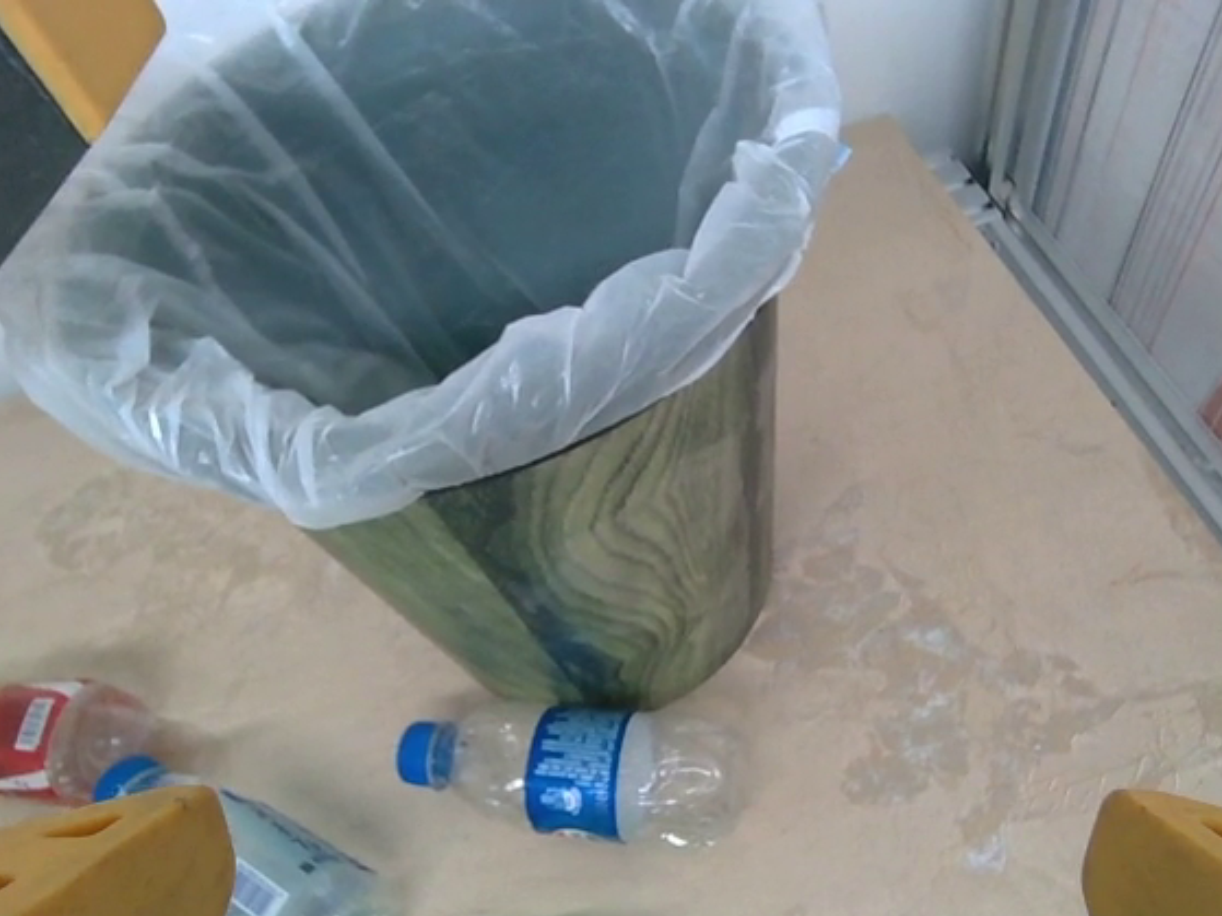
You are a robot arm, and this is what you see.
Q: Let's figure out how wide the blue label at (576, 753) is. Answer in centimetres. No need to be exact. Write numbers in words.
A: Four centimetres.
Q: I want to know how far the blue label at (576, 753) is from the camera. Answer in centimetres. No need to be exact. Write numbers in words.
A: Thirty-seven centimetres.
